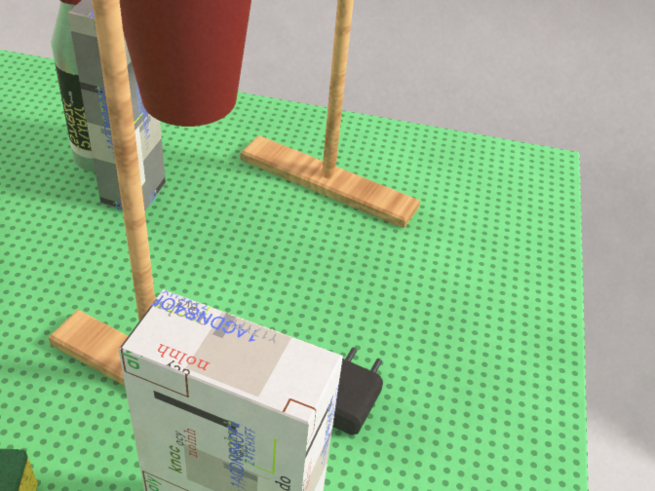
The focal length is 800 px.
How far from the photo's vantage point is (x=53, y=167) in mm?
687

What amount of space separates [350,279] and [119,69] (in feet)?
0.992

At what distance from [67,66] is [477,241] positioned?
1.158ft

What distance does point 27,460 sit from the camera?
0.460 m

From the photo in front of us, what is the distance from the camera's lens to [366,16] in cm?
240.0

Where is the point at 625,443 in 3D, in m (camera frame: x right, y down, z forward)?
(0.520, 0.347, 1.421)

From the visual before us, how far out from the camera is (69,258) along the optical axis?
0.614m

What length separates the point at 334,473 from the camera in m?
0.503

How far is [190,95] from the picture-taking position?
0.452 m

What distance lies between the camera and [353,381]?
0.528 m

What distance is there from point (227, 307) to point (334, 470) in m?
0.151

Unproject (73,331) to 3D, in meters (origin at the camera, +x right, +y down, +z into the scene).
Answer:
(-0.176, 0.060, 0.550)

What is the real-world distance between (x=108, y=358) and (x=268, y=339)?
0.747 feet

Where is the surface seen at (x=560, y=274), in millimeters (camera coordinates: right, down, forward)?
(184, 23, 642)

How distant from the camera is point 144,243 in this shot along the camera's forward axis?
0.442 m

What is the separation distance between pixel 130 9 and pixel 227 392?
0.694 feet

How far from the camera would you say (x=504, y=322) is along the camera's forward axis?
1.973ft
